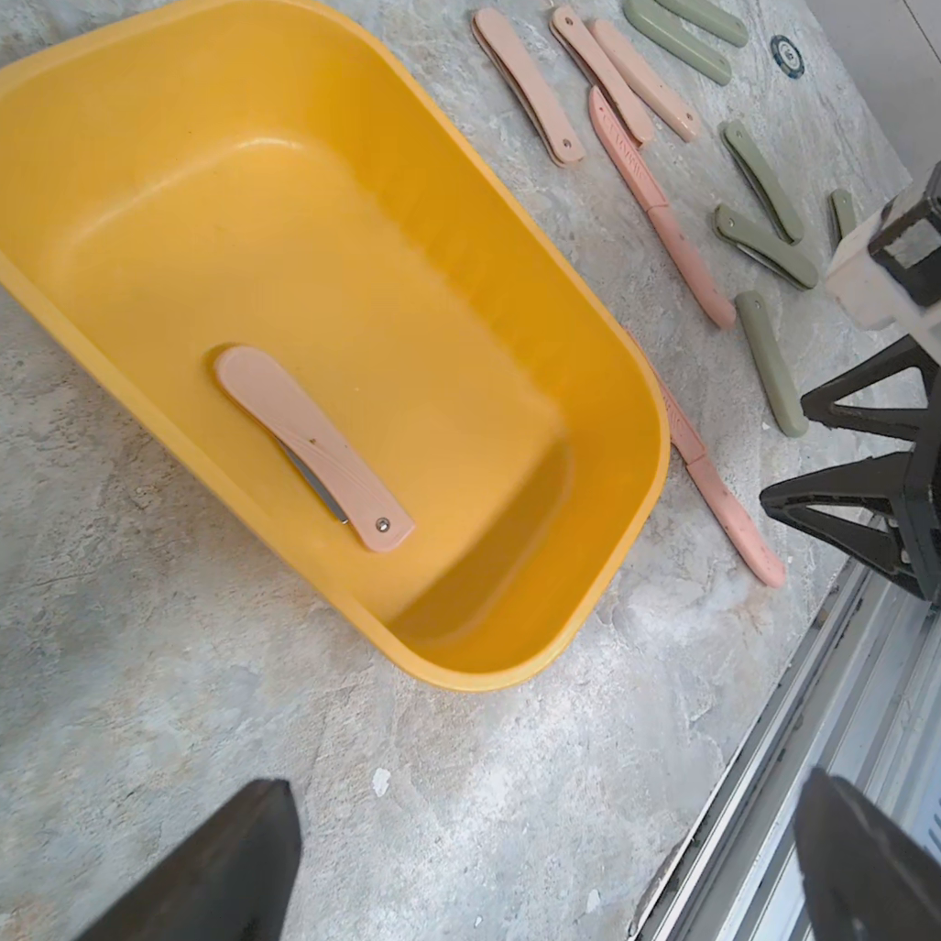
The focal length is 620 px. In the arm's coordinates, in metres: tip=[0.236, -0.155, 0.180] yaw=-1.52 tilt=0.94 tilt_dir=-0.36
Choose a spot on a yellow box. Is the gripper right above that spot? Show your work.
Yellow box: pixel (78, 158)
Spot straight below the gripper: (338, 740)
Offset right in the picture ≈ -0.115 m
Offset up in the picture ≈ 0.177 m
Picture right, in the arm's axes = (cos(yaw), sin(yaw)) = (cos(-1.52), sin(-1.52)) = (0.051, -0.999)
Picture up, in the arm's axes = (-sin(yaw), cos(yaw)) = (0.999, 0.051)
Move = offset right × picture right + offset up × picture up = -0.115 × (0.051, -0.999) + 0.177 × (0.999, 0.051) = (0.171, 0.124) m
Goal = tip + move = (0.236, -0.155) + (0.171, 0.124) = (0.407, -0.031) m
Distance to move = √(0.171² + 0.124²) = 0.211 m
Lined up (within 0.02 m)? 0.211 ≥ 0.02, so no
